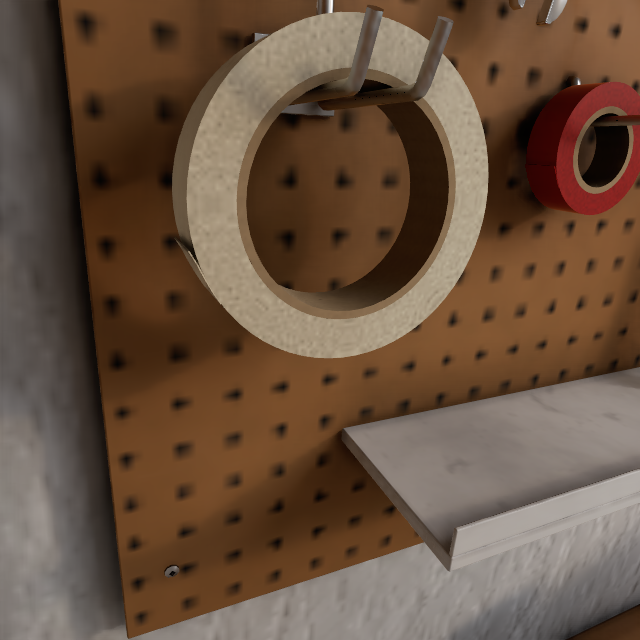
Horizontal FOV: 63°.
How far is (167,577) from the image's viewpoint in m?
0.277

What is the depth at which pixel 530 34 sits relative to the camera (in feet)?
0.820

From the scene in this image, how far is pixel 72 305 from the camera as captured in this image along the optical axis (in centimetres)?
22.9

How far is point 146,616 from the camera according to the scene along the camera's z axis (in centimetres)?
28.1

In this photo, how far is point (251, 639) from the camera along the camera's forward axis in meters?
0.354

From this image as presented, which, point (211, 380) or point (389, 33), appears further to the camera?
point (211, 380)

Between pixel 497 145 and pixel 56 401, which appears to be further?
pixel 497 145

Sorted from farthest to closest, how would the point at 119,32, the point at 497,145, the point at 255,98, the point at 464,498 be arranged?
1. the point at 497,145
2. the point at 464,498
3. the point at 119,32
4. the point at 255,98

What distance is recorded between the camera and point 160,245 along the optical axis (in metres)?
0.214

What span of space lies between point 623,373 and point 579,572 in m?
0.254

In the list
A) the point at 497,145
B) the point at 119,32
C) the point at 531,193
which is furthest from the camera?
the point at 531,193

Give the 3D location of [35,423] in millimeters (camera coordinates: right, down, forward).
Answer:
(-131, 48, 241)

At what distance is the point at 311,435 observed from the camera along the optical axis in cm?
28.3

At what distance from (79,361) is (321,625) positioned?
0.887 feet

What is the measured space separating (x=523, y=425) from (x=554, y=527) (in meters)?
0.079

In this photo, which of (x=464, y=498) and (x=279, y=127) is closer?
(x=279, y=127)

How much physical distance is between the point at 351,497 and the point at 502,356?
0.126m

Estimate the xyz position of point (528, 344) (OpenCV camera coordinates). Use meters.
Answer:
(0.131, 0.015, 0.329)

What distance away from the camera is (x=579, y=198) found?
259 mm

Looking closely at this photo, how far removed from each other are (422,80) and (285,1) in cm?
8.4

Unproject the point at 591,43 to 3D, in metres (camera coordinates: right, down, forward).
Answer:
(0.138, -0.141, 0.266)

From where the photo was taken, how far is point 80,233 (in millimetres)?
220

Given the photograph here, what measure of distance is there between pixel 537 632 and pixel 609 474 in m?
0.357
